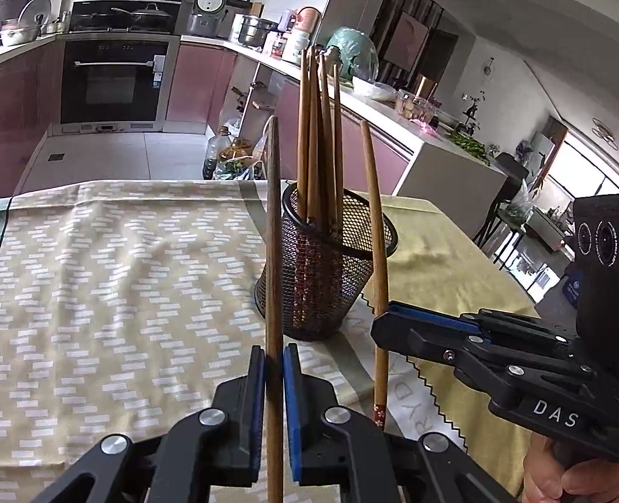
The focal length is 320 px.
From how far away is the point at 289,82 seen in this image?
4.278 ft

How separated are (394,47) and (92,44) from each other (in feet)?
10.28

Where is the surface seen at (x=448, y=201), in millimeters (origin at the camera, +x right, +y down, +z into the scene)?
(467, -172, 986)

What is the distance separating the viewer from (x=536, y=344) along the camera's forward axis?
0.451 ft

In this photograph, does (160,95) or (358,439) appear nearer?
(358,439)

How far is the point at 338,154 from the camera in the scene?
0.821 ft

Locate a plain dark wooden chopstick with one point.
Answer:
(274, 250)

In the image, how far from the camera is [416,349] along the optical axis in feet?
0.45

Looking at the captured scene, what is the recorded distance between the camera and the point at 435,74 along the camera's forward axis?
3795mm

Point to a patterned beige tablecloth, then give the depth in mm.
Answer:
(103, 270), 226 mm

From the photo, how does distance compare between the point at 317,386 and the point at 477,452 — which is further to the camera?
the point at 477,452

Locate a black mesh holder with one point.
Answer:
(323, 270)

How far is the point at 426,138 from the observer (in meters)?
0.82

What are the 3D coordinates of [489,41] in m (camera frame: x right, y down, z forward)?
(2.860, -3.224, 3.501)

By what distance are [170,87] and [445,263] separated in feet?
7.57

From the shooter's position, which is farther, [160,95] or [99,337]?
[160,95]

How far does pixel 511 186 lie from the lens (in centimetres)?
207.0

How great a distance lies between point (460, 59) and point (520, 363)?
16.843ft

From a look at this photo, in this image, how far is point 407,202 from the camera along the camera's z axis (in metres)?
0.58

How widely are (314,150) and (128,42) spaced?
7.429 ft

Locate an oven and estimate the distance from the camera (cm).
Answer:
[113,79], 169.8 cm
